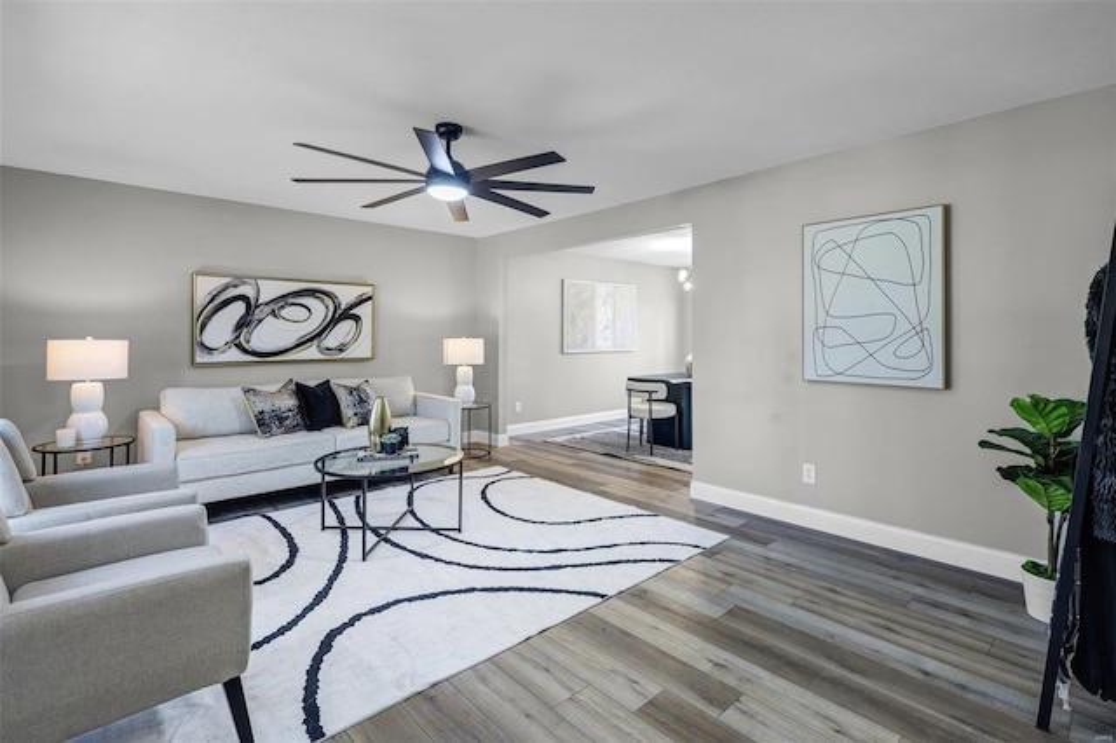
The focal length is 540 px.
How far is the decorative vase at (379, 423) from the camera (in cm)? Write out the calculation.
Endpoints: (381, 395), (378, 452)
Actual size: about 36.8 cm
Size in pixels = sqrt((381 - 378)^2 + (452 - 395)^2) = 57 px
Depth = focal length * actual size / size in pixels = 540 * 36.8 / 57 = 348.6 cm
